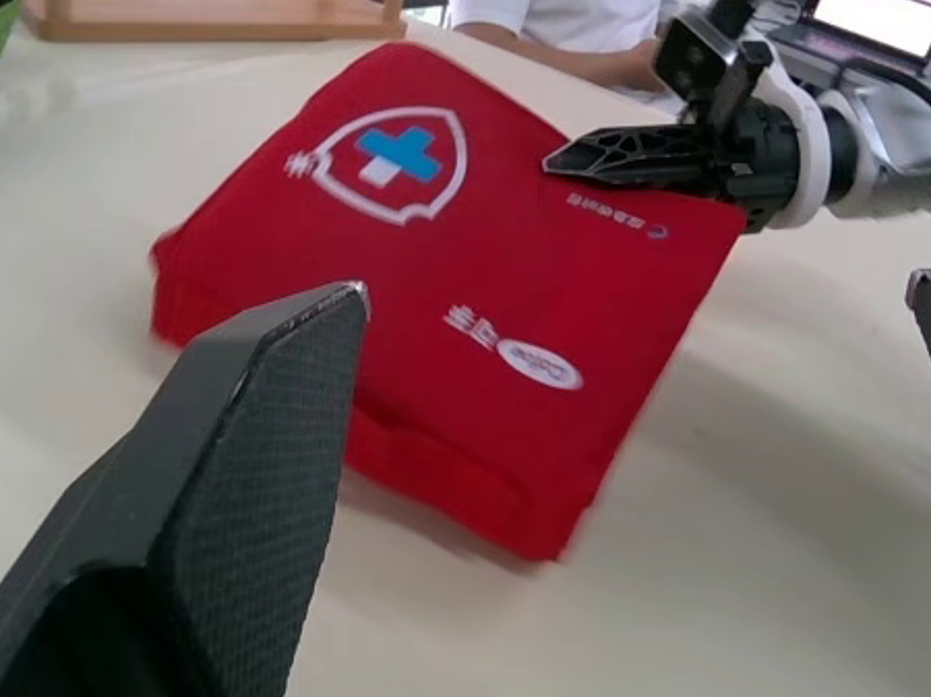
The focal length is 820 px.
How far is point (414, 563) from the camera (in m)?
0.248
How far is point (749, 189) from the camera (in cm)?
34.1
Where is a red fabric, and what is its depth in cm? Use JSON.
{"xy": [474, 420], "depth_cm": 25.6}
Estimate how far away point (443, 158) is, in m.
0.323
